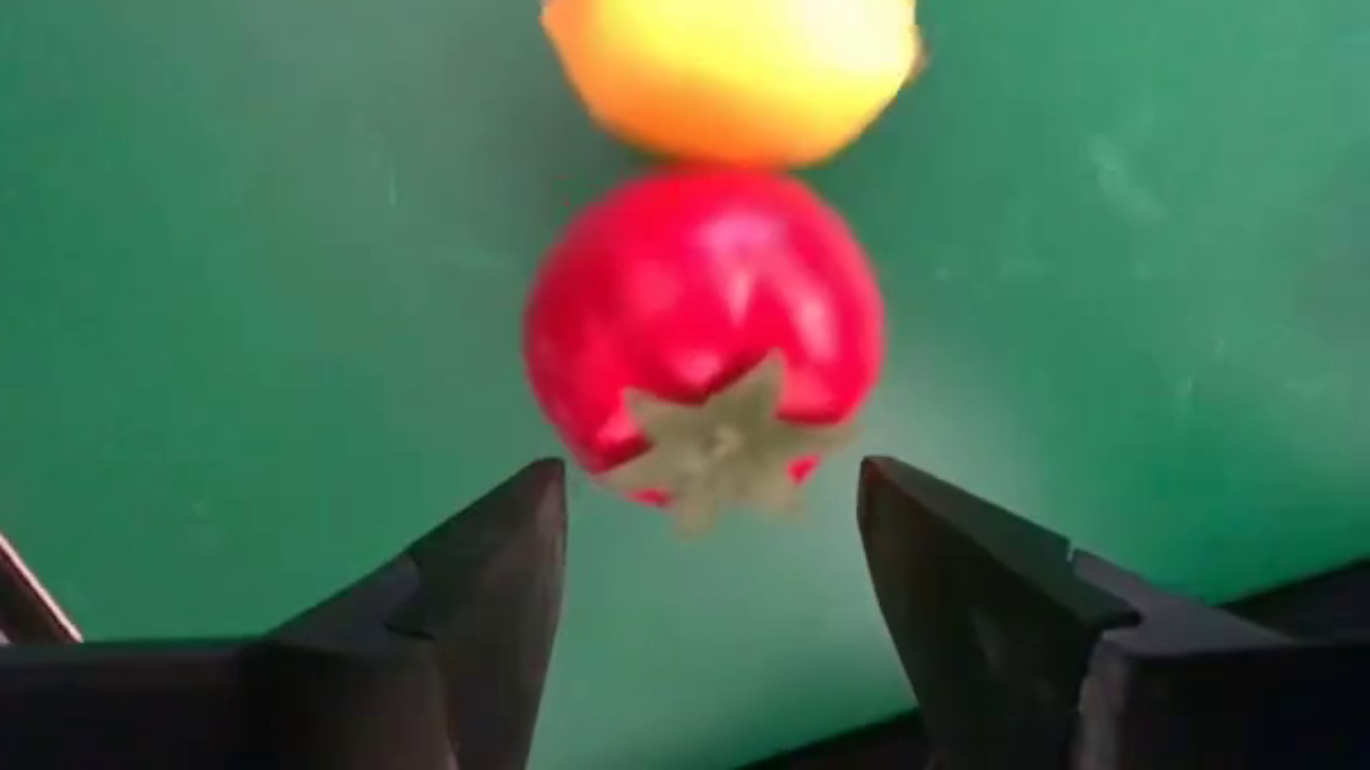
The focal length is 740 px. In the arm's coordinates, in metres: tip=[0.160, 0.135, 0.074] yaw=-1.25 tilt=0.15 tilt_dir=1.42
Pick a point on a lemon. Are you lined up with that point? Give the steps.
Lemon: at (741, 53)
Going straight down, the gripper lands at: (731, 459)
Offset right in the image ≈ -0.001 m
Offset up in the image ≈ 0.064 m
Image right, in the arm's axes = (cos(yaw), sin(yaw)) = (cos(-1.25), sin(-1.25)) = (0.315, -0.949)
Image up, in the arm's axes = (-sin(yaw), cos(yaw)) = (0.949, 0.315)
Move = offset right × image right + offset up × image up = -0.001 × (0.315, -0.949) + 0.064 × (0.949, 0.315) = (0.060, 0.021) m
New position = tip + move = (0.160, 0.135) + (0.060, 0.021) = (0.220, 0.156) m
Length of the move = √(0.060² + 0.021²) = 0.064 m
Lined up (within 0.02 m)? 0.064 ≥ 0.02, so no
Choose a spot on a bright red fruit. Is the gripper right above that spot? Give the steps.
Bright red fruit: at (705, 339)
Going straight down, the gripper lands at: (731, 459)
Offset right in the image ≈ -0.005 m
Offset up in the image ≈ 0.021 m
Image right, in the arm's axes = (cos(yaw), sin(yaw)) = (cos(-1.25), sin(-1.25)) = (0.315, -0.949)
Image up, in the arm's axes = (-sin(yaw), cos(yaw)) = (0.949, 0.315)
Move = offset right × image right + offset up × image up = -0.005 × (0.315, -0.949) + 0.021 × (0.949, 0.315) = (0.018, 0.011) m
New position = tip + move = (0.160, 0.135) + (0.018, 0.011) = (0.178, 0.146) m
Length of the move = √(0.018² + 0.011²) = 0.021 m
Lined up (within 0.02 m)? 0.021 ≥ 0.02, so no
